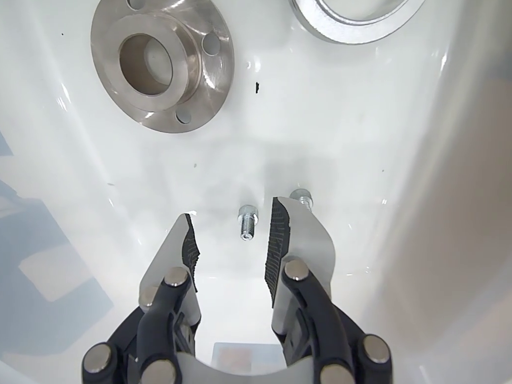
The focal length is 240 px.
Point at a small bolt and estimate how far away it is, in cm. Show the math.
Location: (247, 222)
Opposite edges: (248, 205), (248, 240)
Size in pixels = 240 − 205 = 35 px
Real size ≈ 2.2 cm
Depth = focal length × real size ÷ size in pixels = 240 × 2.2 ÷ 35 = 15.1 cm
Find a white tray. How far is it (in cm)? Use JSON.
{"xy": [440, 155], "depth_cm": 11.3}
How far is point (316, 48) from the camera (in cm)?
9.3
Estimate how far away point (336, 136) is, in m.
0.12
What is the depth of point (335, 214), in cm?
14.5
